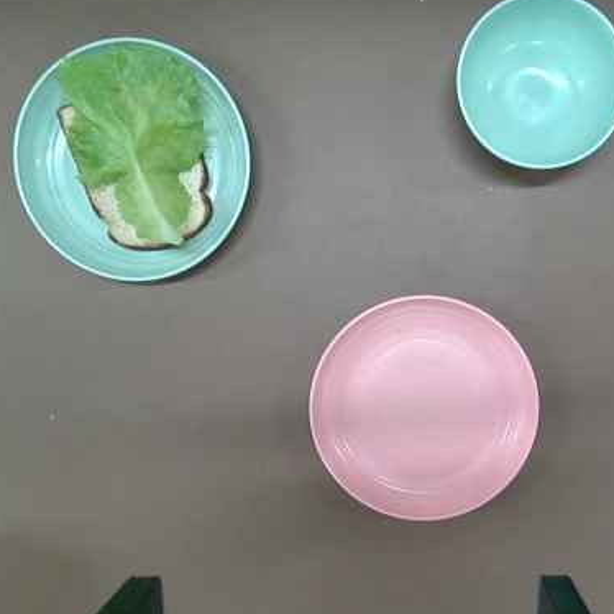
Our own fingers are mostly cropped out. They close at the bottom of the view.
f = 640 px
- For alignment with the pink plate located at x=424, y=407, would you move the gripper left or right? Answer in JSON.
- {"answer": "right"}
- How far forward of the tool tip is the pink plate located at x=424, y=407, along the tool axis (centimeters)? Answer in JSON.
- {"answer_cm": 40.4}
